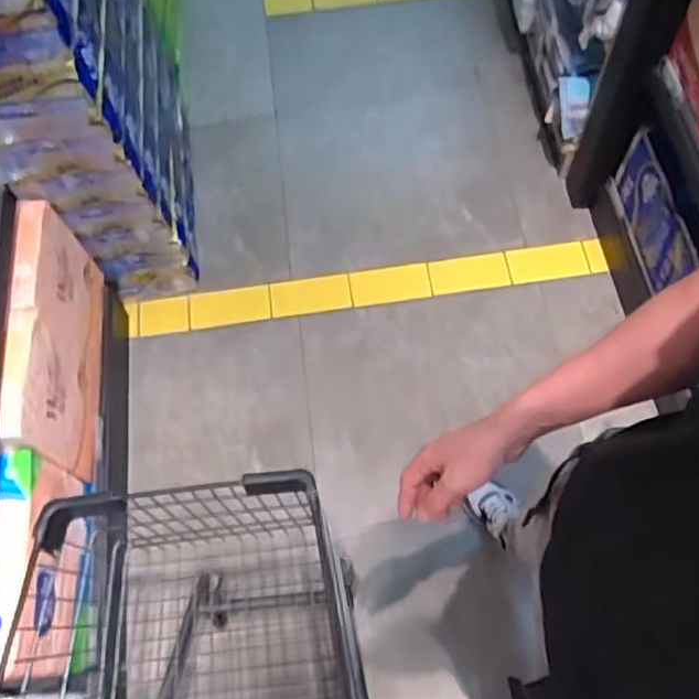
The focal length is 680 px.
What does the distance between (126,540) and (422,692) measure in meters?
0.70

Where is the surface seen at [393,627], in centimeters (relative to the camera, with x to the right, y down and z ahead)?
(9.0, 56.0, 135.8)

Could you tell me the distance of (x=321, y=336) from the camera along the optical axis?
63.38 inches

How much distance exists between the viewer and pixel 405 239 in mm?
1749

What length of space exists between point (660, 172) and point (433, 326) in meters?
0.59

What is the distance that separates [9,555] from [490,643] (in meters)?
0.88

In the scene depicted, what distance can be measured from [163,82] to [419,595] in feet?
4.53

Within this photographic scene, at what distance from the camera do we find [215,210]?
1.66 m

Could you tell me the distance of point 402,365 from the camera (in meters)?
1.57

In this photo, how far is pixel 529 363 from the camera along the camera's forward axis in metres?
1.59

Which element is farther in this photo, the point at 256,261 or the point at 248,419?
the point at 256,261

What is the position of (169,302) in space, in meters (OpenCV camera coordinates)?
(-0.445, -0.117, 1.711)

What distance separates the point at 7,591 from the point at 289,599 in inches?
17.77

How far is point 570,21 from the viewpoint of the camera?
155.0cm

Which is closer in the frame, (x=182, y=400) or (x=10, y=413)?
(x=10, y=413)

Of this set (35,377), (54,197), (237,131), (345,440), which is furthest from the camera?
(237,131)

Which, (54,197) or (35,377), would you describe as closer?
(35,377)

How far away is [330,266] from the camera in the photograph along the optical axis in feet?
5.71

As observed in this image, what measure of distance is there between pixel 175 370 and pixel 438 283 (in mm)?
684

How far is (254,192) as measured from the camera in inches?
65.85

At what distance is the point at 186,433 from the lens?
59.66 inches

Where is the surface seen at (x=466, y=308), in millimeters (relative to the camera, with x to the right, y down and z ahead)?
(284, -100, 1605)

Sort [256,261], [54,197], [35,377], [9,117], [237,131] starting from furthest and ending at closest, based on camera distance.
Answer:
[237,131]
[256,261]
[54,197]
[35,377]
[9,117]
